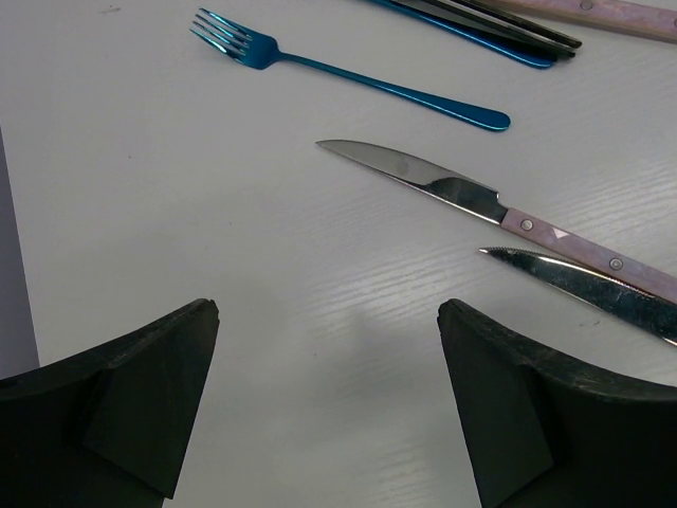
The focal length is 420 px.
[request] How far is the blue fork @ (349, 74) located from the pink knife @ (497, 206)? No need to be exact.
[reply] 12 cm
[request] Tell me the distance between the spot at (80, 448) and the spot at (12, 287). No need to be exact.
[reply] 32 cm
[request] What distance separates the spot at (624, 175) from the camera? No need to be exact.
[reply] 21 cm
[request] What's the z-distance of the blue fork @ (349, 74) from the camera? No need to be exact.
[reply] 26 cm
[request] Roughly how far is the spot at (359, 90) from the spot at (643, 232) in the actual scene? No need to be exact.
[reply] 18 cm
